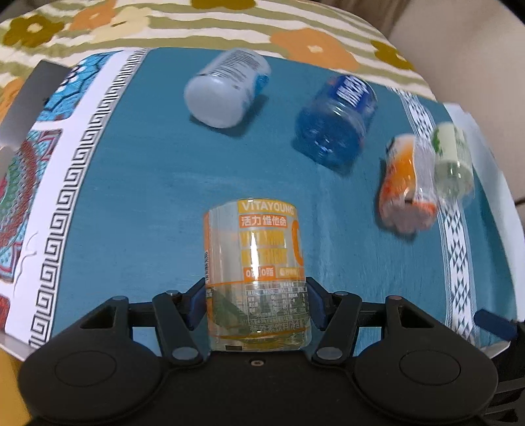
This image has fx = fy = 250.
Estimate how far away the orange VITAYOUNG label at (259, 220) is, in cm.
12.2
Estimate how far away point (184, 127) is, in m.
0.220
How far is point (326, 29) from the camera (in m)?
0.656
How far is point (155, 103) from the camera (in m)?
0.227
